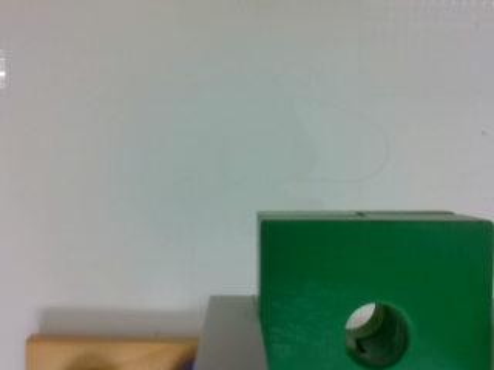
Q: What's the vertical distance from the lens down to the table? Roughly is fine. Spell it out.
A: Thirty-six centimetres.
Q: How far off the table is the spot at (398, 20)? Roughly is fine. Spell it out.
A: Zero centimetres.
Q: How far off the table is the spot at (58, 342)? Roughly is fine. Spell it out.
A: Two centimetres.
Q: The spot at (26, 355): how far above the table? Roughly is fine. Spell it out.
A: Two centimetres.
